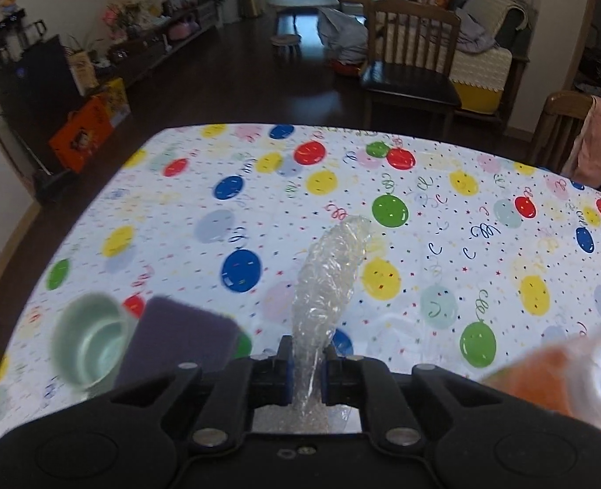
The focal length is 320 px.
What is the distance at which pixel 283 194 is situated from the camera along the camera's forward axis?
1.293 feet

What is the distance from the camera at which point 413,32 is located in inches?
50.71

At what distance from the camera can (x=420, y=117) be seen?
1575 millimetres

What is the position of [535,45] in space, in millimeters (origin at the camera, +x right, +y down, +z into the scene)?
(1272, -1129, 1201)

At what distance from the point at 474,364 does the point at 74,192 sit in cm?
210.5

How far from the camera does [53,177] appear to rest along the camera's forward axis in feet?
5.324

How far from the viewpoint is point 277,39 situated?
8.221ft

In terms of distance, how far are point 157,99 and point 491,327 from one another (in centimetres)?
266.9

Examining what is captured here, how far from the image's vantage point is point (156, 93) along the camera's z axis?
7.628 ft

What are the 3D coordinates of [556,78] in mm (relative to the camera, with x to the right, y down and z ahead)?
(1483, -1011, 1289)

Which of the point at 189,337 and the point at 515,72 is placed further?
the point at 515,72

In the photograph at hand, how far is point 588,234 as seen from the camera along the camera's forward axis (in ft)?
1.084

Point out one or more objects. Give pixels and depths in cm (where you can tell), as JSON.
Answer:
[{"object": "balloon-print tablecloth", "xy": [403, 213], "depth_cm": 36.5}, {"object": "clear cap", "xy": [578, 376]}]

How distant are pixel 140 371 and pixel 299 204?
27.0cm

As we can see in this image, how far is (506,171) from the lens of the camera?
408 mm

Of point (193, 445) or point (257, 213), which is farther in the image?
point (257, 213)

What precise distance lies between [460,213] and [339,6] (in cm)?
308.1

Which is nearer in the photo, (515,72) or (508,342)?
(508,342)
